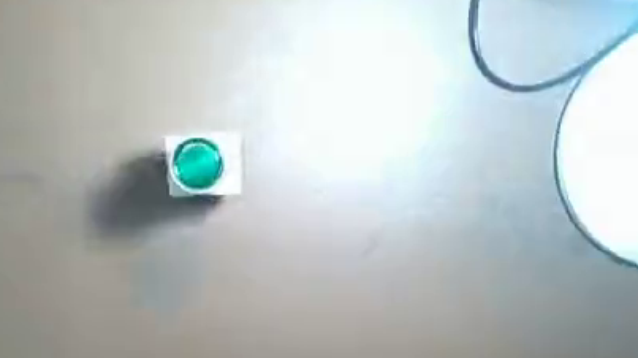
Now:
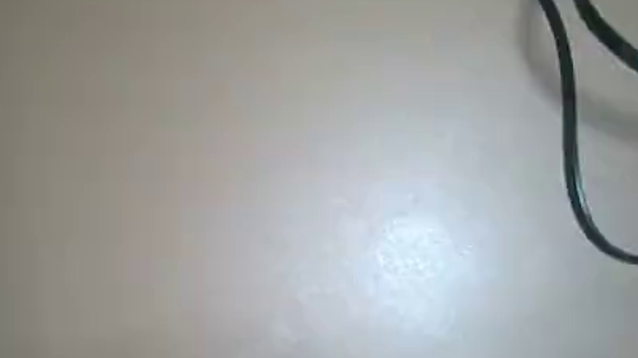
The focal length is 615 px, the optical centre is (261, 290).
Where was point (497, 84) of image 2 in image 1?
out of view
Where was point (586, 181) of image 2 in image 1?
[481, 21]
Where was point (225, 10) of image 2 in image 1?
out of view
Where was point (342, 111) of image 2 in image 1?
out of view
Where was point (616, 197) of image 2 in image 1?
[503, 35]
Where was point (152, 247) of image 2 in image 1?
[148, 22]
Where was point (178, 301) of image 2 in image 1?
[163, 67]
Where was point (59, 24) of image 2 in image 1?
out of view
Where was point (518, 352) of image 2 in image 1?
[408, 142]
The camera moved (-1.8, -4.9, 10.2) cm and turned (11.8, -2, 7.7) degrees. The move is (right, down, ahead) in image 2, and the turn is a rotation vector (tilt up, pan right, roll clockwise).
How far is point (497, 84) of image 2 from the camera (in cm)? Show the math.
Same point in image 1: out of view, so can't triangulate
Estimated depth ~ 25.9 cm
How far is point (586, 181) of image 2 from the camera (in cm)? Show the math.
Same point in image 1: (481, 21)
Lens distortion: small
With the camera's turn undone = (481, 21) rotated by (-11.8, 2, -7.7) degrees = (462, 133)
Shift in x = 462 - 586 = -124 px
Pixels from centre = 462 - 261 = 201 px
Depth = (focal length * move right - pixels from centre * move ahead) / shift = (615 * (-1.8) - 201 * 10.2) / (-124) = (-1107 - 2050.2) / (-124) = -3157.2 / (-124) = 25.5 cm
